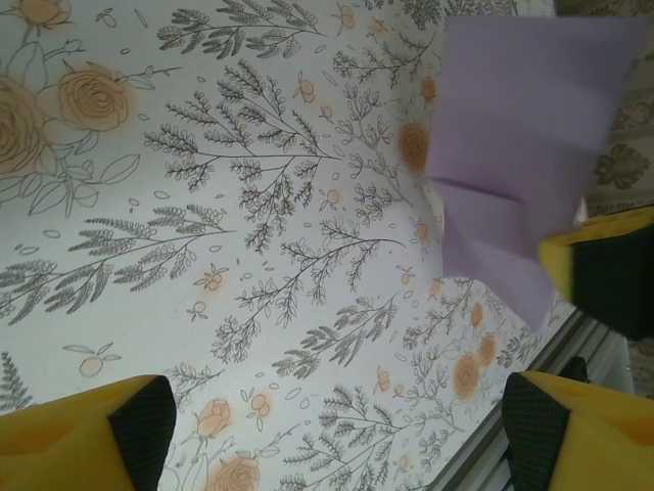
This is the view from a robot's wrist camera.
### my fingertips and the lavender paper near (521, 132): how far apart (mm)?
I'd put it at 201 millimetres.

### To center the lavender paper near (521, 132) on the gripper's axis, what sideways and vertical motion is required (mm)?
Shift 108 millimetres right and 31 millimetres up.

